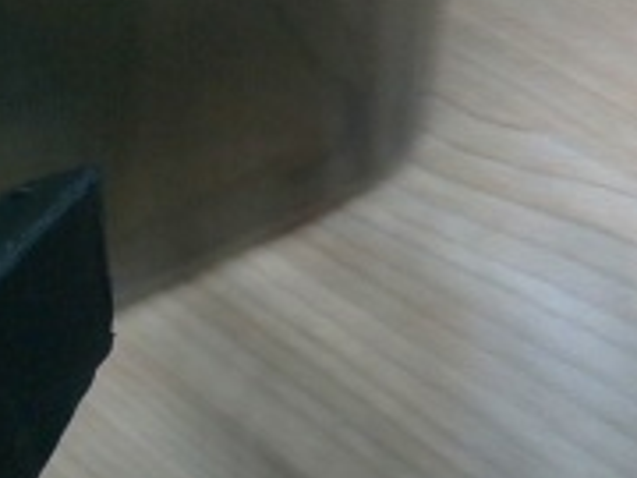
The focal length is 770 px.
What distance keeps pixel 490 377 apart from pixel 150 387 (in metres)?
0.061

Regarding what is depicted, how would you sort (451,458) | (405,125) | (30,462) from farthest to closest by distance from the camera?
(405,125) > (451,458) > (30,462)

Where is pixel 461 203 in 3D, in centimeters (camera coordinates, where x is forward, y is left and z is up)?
(15.9, -3.0, 0.7)

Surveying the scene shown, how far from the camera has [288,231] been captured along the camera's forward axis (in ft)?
0.522

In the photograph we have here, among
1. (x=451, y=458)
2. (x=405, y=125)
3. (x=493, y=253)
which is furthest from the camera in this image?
(x=405, y=125)

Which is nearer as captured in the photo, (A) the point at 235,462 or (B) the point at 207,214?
(A) the point at 235,462

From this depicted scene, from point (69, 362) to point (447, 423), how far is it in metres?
0.071

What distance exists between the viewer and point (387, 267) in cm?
15.2

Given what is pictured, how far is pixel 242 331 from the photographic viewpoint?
148 millimetres

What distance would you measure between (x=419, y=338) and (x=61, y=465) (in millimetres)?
67

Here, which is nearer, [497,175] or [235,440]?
[235,440]

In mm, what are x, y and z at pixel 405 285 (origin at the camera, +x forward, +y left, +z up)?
(150, -17, -9)

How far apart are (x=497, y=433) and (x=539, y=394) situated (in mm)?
10

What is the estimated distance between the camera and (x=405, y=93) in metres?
0.177

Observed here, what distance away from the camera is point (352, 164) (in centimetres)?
16.7

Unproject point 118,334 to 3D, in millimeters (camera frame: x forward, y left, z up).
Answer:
(150, 38, -18)

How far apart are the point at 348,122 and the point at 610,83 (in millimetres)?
61

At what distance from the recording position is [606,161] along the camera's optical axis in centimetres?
16.1

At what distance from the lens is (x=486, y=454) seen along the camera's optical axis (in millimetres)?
131

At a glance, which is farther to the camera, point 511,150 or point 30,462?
point 511,150

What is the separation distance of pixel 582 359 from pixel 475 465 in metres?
0.027

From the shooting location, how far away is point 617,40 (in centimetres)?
18.0

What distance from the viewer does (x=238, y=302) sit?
5.96 inches
